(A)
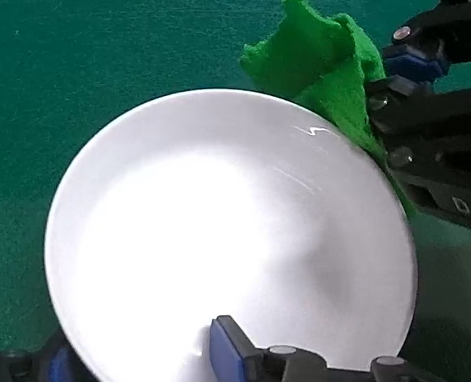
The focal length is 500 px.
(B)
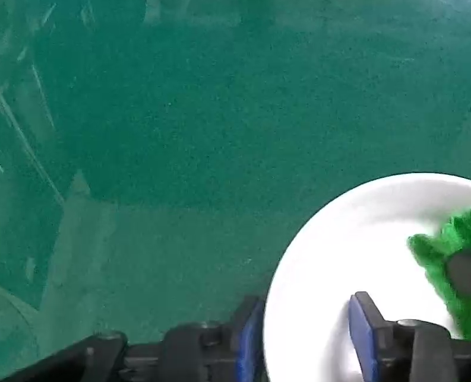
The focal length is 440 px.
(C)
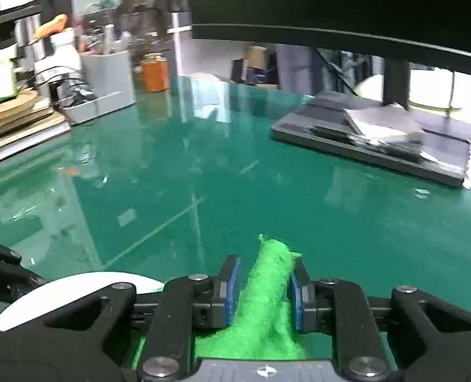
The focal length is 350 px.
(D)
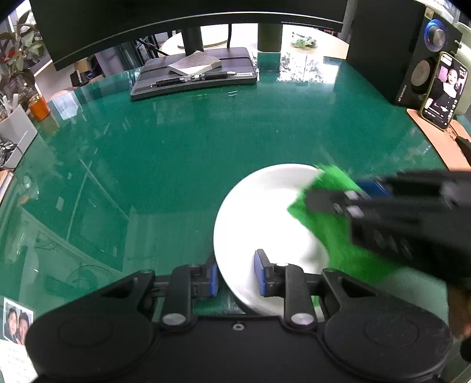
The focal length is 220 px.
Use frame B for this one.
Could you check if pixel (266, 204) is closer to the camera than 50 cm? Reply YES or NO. YES
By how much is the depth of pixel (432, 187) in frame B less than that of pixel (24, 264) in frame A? 2.7 cm
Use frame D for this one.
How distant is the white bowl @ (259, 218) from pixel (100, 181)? around 21.3 cm
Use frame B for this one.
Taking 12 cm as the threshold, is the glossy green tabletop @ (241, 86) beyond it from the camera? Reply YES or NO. YES
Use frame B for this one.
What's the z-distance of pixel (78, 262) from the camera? around 20.1 cm
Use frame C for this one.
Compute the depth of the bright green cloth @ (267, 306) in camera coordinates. around 11.5 cm
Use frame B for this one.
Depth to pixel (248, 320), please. around 12.1 cm
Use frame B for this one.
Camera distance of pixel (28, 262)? around 20.2 cm
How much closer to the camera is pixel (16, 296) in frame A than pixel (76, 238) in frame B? 3.5 cm
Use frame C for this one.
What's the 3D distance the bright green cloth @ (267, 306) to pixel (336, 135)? around 29.0 cm
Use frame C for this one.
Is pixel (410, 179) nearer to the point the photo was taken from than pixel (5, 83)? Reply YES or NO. YES
